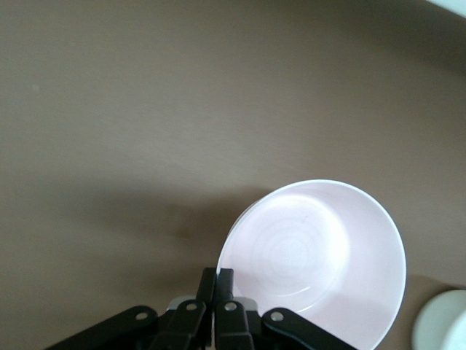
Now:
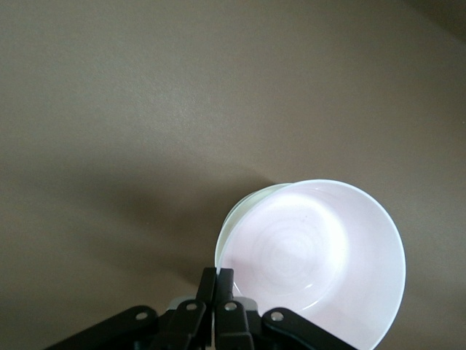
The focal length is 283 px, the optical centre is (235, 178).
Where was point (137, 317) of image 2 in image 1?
on the gripper
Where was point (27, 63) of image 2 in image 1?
hidden
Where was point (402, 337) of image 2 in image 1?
out of view
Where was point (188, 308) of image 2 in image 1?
on the gripper
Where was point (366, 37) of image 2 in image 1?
out of view
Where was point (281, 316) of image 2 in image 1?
on the gripper
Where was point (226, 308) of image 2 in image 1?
on the gripper
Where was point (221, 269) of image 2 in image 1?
on the gripper
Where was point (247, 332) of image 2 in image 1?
on the gripper
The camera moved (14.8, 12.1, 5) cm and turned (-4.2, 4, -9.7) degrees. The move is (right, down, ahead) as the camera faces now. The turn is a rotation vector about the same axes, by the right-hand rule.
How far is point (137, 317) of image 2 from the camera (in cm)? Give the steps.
Match in image 1: it moves with the camera, so can't triangulate
Estimated depth ~ 10.7 cm
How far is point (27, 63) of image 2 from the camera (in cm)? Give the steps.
Match in image 1: hidden, so can't triangulate
Estimated depth ~ 21.1 cm
